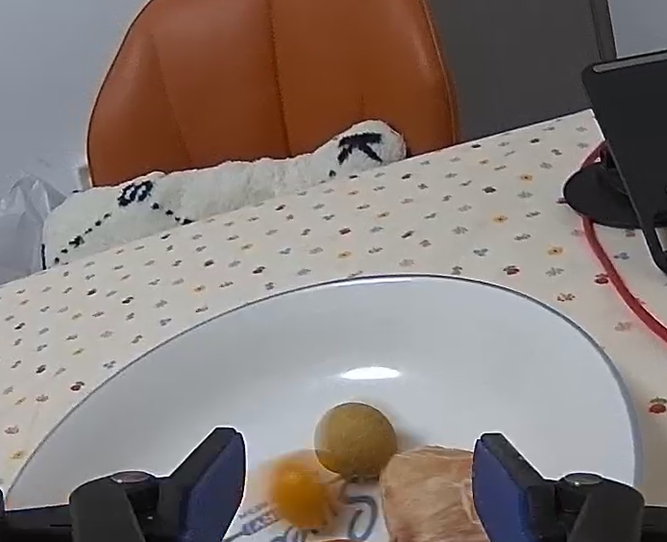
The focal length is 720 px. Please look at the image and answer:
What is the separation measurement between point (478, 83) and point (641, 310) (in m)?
1.54

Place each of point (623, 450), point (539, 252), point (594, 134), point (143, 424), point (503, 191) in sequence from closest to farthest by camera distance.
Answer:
point (623, 450), point (143, 424), point (539, 252), point (503, 191), point (594, 134)

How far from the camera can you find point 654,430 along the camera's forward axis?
0.724ft

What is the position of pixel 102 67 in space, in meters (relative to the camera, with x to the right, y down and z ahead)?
(-0.568, -0.497, 1.648)

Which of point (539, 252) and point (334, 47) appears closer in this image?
point (539, 252)

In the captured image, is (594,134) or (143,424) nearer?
(143,424)

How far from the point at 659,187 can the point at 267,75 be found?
0.60m

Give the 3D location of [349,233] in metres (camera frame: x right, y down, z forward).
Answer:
(0.009, -0.023, 0.427)

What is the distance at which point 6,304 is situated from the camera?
50.0 cm

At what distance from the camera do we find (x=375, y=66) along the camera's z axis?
0.71 m

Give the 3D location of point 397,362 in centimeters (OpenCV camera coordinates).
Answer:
(2.4, 3.5, 26.9)

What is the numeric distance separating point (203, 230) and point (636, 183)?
30.2 cm

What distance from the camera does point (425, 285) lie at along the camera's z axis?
0.886 feet

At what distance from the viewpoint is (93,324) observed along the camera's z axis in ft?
1.39

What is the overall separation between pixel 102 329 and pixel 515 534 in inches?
13.98

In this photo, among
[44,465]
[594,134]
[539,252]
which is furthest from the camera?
[594,134]

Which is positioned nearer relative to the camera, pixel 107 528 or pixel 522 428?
pixel 107 528

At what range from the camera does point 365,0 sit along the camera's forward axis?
70.6cm

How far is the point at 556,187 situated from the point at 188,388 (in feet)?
0.79

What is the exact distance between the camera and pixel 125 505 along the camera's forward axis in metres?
0.09

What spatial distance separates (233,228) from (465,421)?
0.943 ft

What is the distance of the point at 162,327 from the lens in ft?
1.29

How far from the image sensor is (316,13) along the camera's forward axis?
755 millimetres
